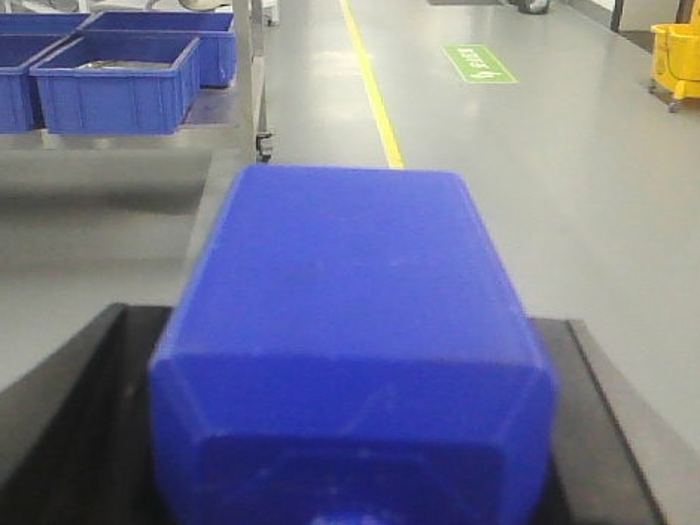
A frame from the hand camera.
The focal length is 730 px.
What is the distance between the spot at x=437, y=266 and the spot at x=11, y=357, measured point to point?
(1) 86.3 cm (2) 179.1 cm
(2)
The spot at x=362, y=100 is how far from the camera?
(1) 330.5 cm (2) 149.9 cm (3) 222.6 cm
(1)
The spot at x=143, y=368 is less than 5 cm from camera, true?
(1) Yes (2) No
(2)
